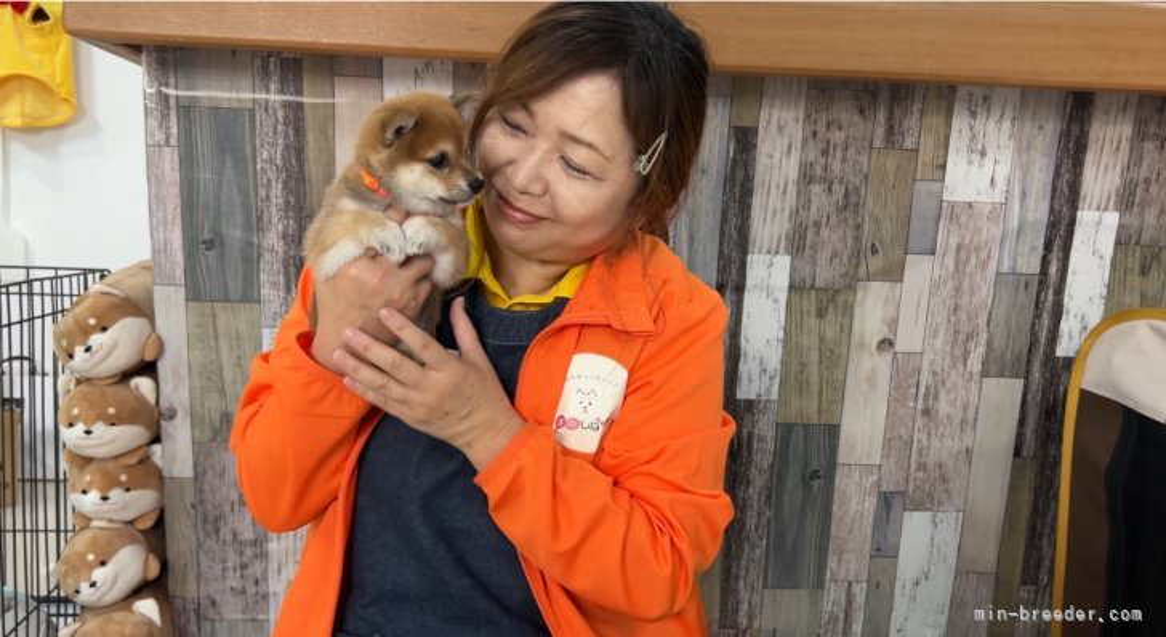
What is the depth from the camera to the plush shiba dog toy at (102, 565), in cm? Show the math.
Edge pixels: (54, 565), (161, 565)
Actual size across the view: about 19.0 cm
Size in the image = 161 - 54 = 107 px
Focal length: about 790 px
Distance from the camera = focal length * actual size / size in the image = 790 * 19.0 / 107 = 140.3 cm
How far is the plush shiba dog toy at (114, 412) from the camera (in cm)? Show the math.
Edge pixels: (57, 417), (159, 417)
Actual size across the view: about 18.1 cm
Size in the image = 159 - 57 = 102 px
Distance from the camera = focal length * actual size / size in the image = 790 * 18.1 / 102 = 140.2 cm
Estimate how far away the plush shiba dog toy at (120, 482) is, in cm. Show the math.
Edge pixels: (67, 488), (164, 488)
Actual size across the view: about 17.6 cm
Size in the image = 164 - 67 = 97 px
Distance from the camera = focal length * actual size / size in the image = 790 * 17.6 / 97 = 143.3 cm
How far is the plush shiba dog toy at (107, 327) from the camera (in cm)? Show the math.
Edge pixels: (117, 270), (117, 379)
Actual size across the view: about 19.4 cm
Size in the image = 379 - 270 = 109 px
Distance from the camera = focal length * actual size / size in the image = 790 * 19.4 / 109 = 140.6 cm
